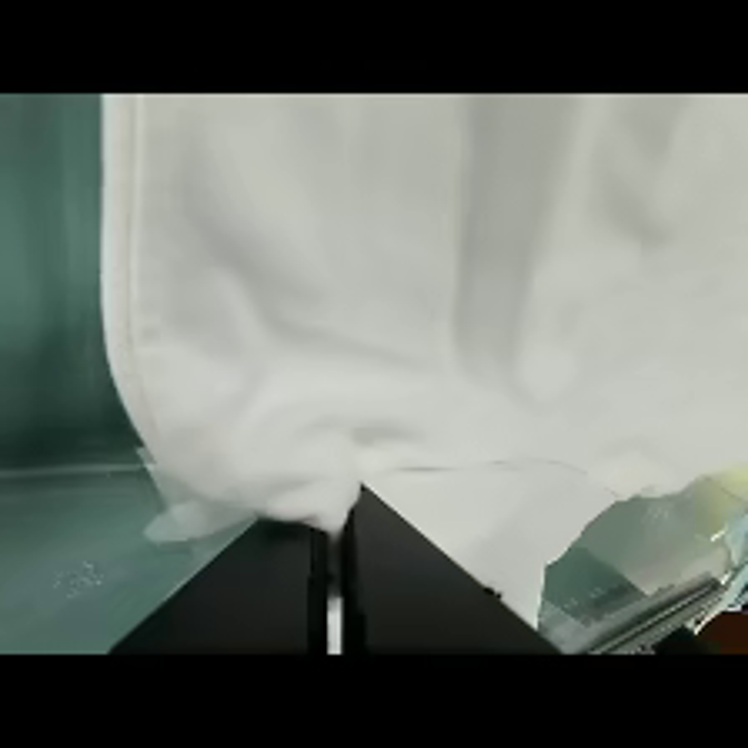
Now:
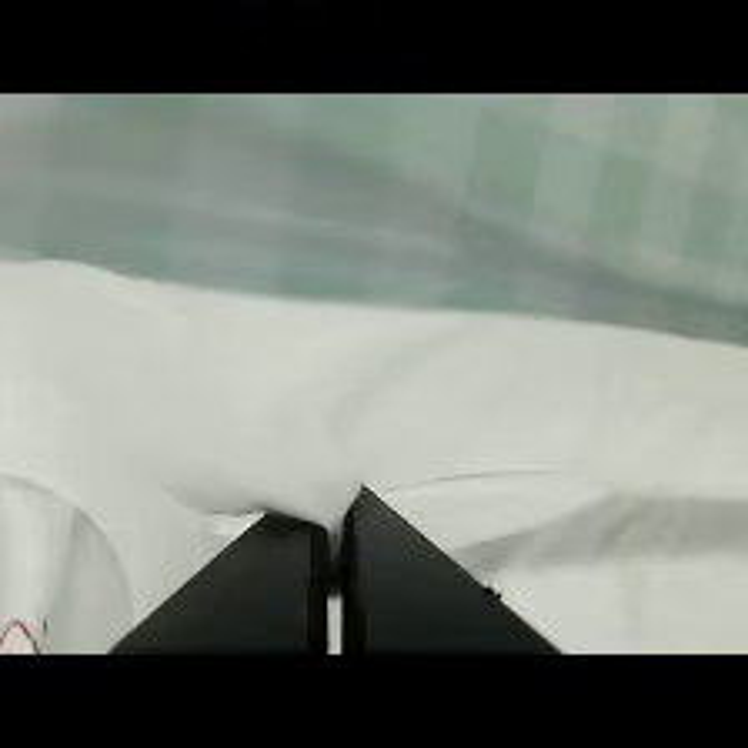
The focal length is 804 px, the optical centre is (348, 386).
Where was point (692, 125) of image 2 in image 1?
out of view
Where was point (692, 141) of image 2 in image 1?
out of view
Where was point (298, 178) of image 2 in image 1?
out of view
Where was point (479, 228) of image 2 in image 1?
out of view
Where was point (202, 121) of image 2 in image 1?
out of view
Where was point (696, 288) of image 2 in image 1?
out of view
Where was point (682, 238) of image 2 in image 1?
out of view
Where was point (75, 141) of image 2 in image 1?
out of view
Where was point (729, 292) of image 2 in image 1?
out of view
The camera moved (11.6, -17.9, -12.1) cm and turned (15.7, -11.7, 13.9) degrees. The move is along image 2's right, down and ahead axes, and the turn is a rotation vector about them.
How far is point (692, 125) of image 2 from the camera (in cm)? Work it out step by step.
In image 1: out of view, so can't triangulate
Estimated depth ≈ 38.3 cm
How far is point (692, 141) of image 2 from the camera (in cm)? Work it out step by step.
In image 1: out of view, so can't triangulate
Estimated depth ≈ 38.6 cm
